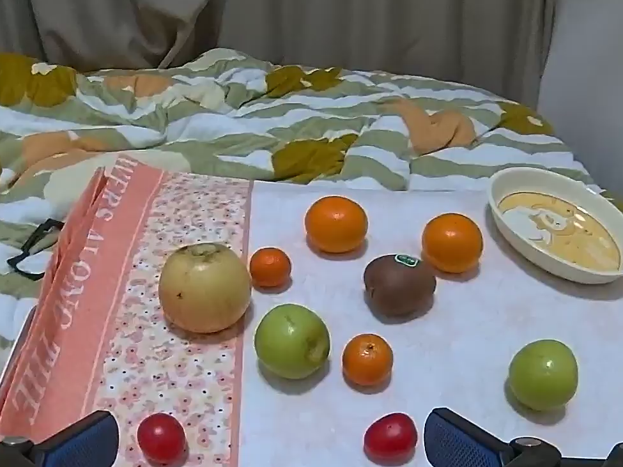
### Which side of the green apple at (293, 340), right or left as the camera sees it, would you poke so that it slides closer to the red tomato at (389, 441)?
Left.

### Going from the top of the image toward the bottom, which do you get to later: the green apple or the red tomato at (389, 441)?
The red tomato.

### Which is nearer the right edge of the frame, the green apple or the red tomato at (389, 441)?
The red tomato.

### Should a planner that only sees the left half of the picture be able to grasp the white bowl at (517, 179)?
No.

